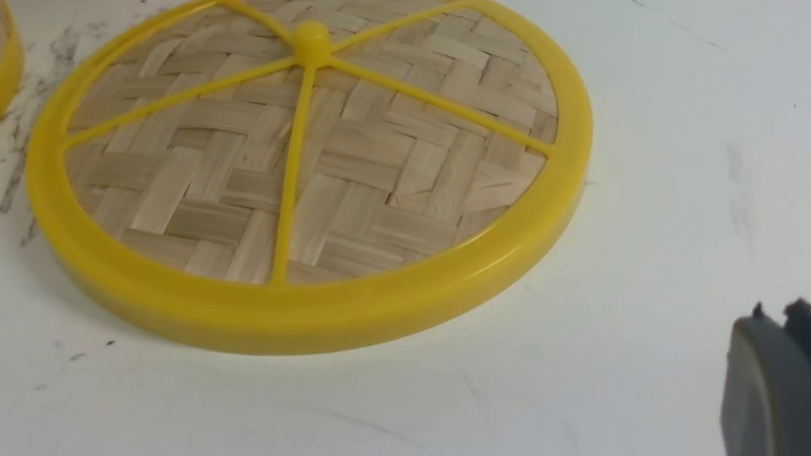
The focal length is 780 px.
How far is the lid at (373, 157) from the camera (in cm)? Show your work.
Actual span ≈ 20.7 cm
Endpoints: (31, 194), (590, 134)
Span in the image = sqrt((590 - 31)^2 + (194 - 134)^2) = 562 px
Distance = focal length * actual span / span in the image = 780 * 20.7 / 562 = 28.7 cm
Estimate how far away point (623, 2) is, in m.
0.418
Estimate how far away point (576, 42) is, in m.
0.390
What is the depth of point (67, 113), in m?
0.316
